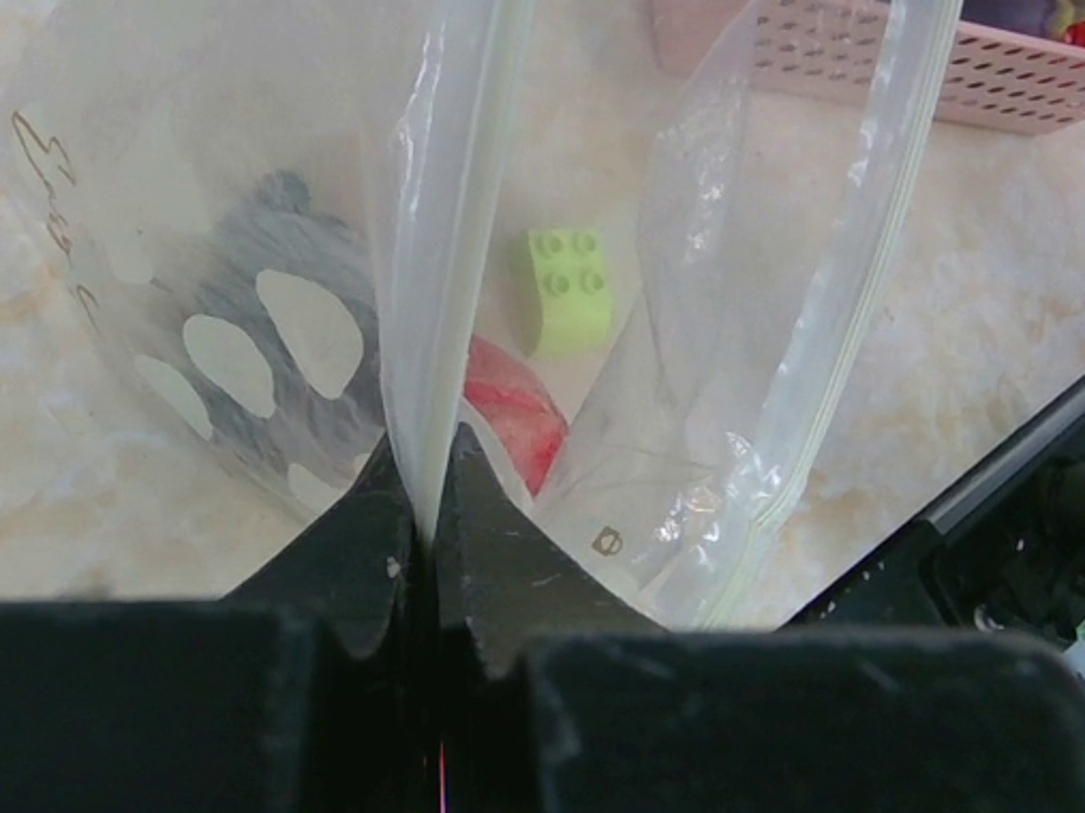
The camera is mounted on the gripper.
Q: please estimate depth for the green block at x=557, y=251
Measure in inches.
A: 14.4 inches
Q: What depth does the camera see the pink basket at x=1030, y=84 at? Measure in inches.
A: 17.9 inches
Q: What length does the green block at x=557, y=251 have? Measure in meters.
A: 0.048 meters
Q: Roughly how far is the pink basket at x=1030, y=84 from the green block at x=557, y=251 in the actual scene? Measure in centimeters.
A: 27.9 centimeters
